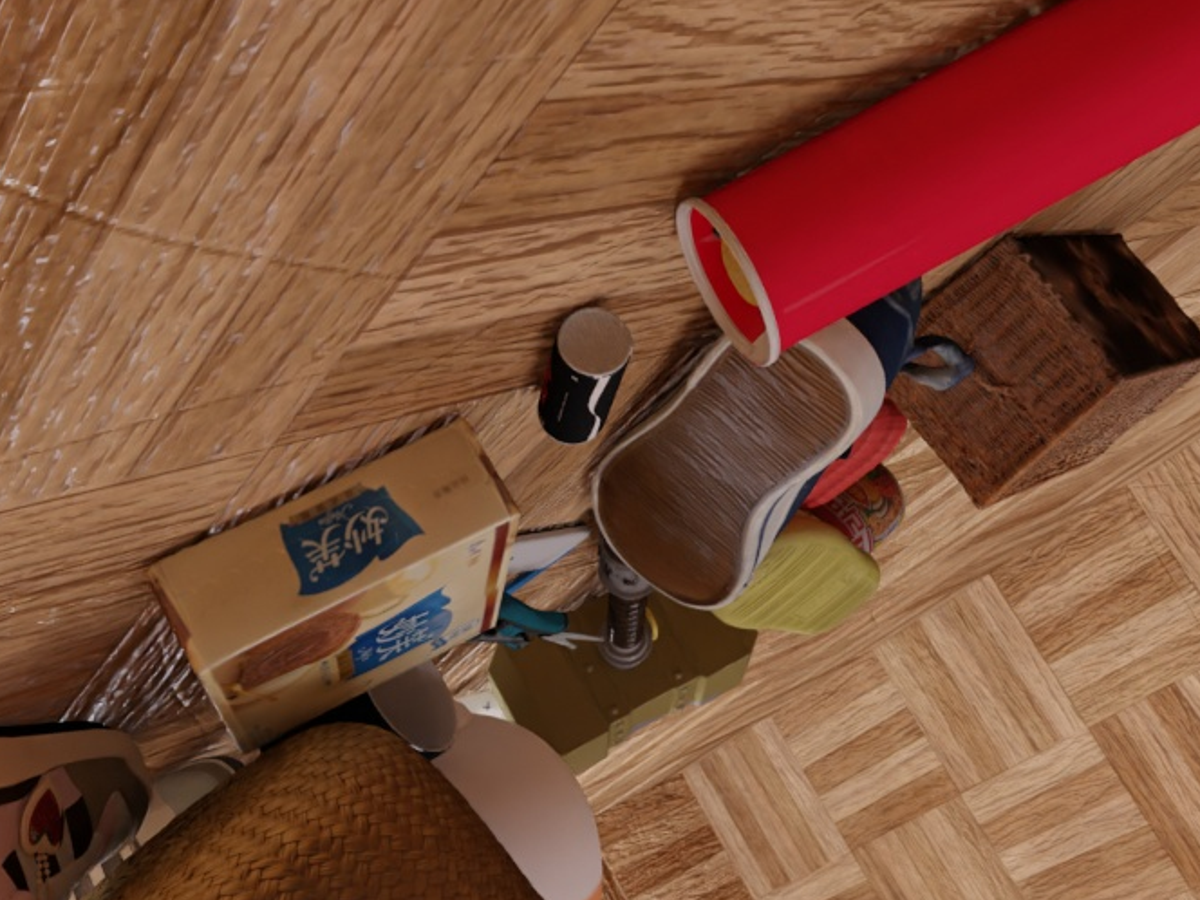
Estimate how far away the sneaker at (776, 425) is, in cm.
86.6
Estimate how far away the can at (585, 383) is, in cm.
70.5
